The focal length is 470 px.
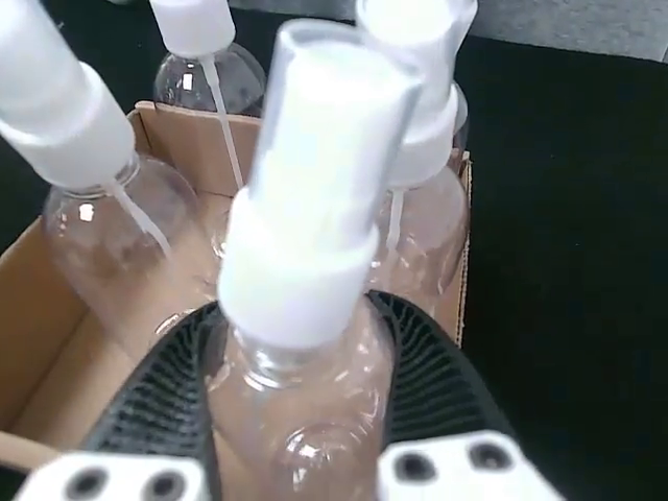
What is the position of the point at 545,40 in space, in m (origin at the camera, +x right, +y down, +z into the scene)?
(0.161, -0.152, 0.353)

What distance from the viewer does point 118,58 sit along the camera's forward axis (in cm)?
35.0

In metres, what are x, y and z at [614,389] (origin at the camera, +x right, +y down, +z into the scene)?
(0.111, 0.056, 0.185)

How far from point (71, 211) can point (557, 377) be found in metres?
0.180

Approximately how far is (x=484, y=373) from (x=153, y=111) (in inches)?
7.26

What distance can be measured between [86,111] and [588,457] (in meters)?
0.189

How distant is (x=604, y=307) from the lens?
208 mm

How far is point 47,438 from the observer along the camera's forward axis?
17.8 cm

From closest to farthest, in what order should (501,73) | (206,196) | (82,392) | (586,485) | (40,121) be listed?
(40,121), (586,485), (82,392), (206,196), (501,73)

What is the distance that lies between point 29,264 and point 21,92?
11.8 cm

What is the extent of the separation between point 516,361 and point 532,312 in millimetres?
26

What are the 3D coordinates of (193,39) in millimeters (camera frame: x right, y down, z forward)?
(-42, -63, 147)

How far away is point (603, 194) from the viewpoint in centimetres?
25.1

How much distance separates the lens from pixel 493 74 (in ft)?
1.073

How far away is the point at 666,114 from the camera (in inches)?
11.55

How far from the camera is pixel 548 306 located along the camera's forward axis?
209mm

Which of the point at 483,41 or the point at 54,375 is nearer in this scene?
the point at 54,375

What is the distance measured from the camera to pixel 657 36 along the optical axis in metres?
0.340

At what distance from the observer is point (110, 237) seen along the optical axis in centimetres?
11.7

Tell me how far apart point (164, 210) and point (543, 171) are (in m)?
0.217

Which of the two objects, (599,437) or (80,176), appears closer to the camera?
(80,176)

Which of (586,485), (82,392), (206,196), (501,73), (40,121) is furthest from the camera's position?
(501,73)

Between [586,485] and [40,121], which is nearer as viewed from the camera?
[40,121]
